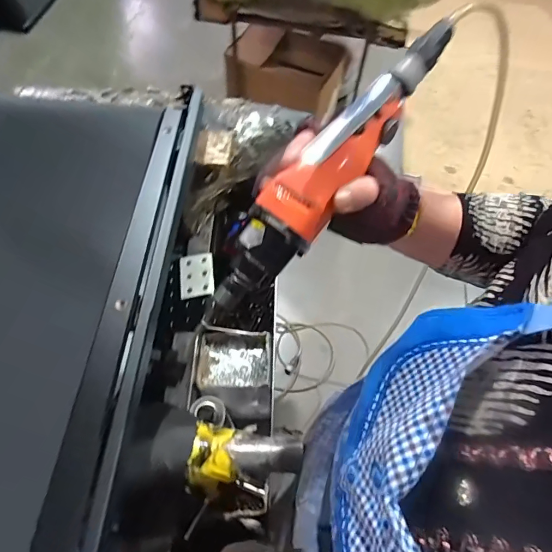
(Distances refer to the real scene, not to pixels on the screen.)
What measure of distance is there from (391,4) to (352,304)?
1012 mm

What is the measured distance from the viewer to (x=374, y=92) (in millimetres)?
305

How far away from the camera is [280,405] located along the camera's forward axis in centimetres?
139.7

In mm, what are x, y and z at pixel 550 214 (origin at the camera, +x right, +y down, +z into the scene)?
(253, -57, 369)

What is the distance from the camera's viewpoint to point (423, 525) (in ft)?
0.742

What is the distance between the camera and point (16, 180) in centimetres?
64.8

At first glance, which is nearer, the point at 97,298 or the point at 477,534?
the point at 477,534

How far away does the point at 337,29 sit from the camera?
1.461m

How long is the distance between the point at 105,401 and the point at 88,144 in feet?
1.314

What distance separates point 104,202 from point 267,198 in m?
0.459

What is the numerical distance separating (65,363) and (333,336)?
99.6 centimetres

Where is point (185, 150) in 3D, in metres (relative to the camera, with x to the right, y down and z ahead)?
(-0.130, -0.182, 0.605)

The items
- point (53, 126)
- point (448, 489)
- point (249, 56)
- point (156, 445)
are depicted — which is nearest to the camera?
point (448, 489)

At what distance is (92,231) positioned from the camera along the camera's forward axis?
684 millimetres

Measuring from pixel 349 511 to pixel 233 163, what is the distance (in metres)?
0.563

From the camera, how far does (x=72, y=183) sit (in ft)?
2.167

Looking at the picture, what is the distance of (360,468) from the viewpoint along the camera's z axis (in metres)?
0.279

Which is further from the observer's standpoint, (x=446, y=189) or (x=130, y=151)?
(x=446, y=189)

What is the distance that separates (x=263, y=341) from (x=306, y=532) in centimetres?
34.7

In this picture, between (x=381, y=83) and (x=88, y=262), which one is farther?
(x=88, y=262)

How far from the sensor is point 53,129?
2.049ft

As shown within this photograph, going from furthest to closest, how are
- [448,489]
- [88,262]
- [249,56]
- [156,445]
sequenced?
[249,56]
[88,262]
[156,445]
[448,489]

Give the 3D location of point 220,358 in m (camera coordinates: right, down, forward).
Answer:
(-0.091, 0.137, 0.694)
